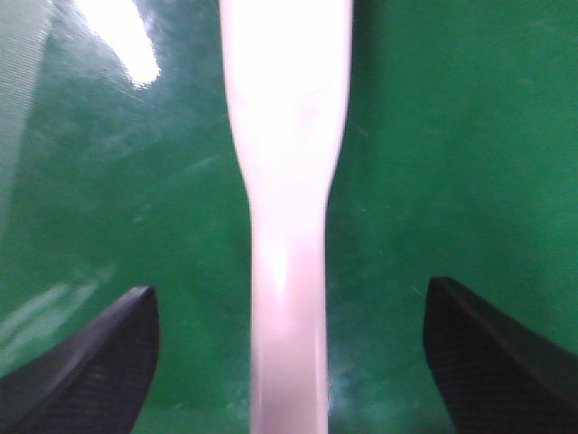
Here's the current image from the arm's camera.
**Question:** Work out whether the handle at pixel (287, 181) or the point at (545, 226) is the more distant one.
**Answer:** The point at (545, 226)

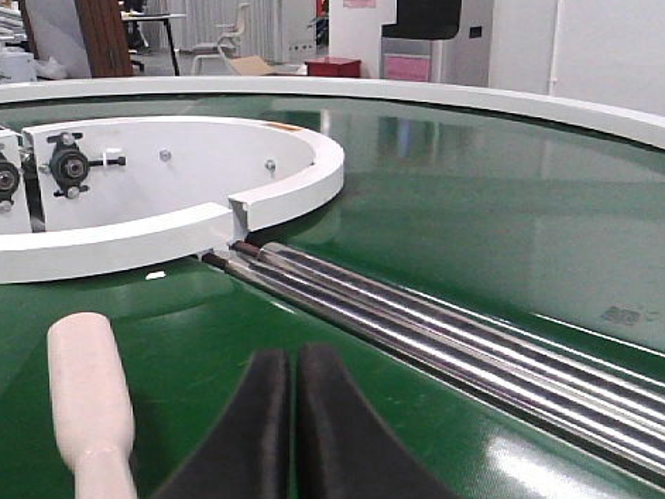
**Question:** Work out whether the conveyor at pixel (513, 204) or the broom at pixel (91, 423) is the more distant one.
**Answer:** The conveyor

